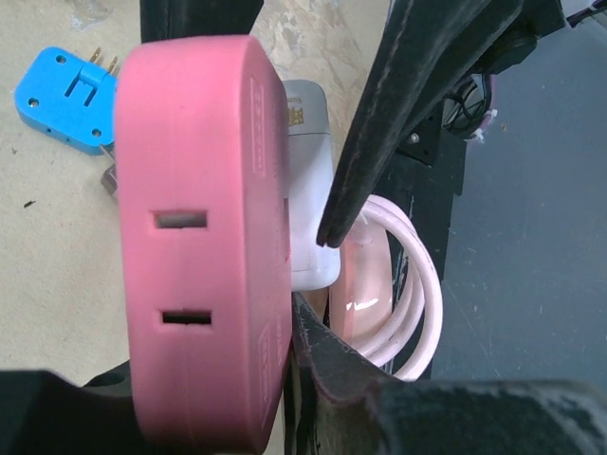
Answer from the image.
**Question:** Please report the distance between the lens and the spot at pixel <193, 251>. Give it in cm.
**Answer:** ~5.3 centimetres

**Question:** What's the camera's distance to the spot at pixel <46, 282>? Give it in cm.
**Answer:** ~24.2 centimetres

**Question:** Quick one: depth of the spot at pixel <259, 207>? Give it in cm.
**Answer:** ~6.0 centimetres

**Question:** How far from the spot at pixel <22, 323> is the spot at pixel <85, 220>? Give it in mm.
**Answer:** ~73 millimetres

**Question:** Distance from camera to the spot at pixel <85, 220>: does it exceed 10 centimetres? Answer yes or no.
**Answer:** yes

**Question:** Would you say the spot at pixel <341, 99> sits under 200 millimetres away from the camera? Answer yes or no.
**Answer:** no

